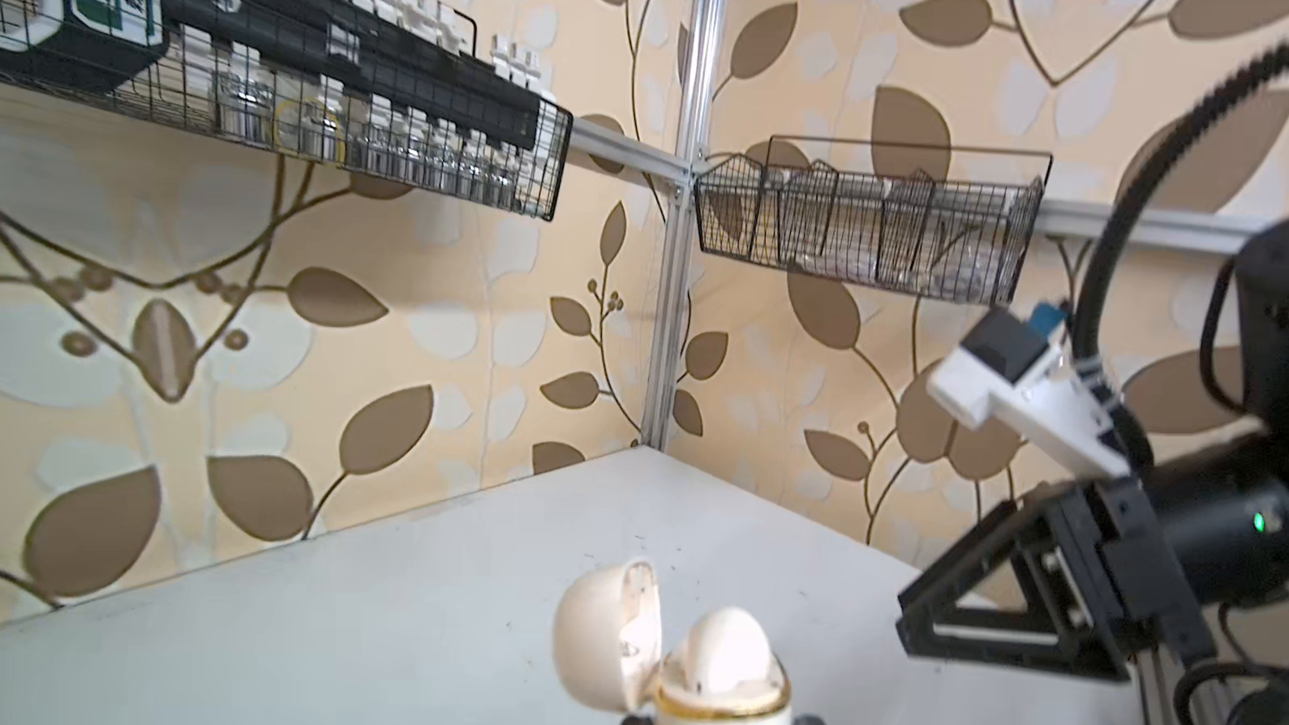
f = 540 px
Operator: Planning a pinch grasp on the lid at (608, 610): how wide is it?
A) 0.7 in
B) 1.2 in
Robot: A)
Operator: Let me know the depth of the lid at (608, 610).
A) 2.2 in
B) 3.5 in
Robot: B)
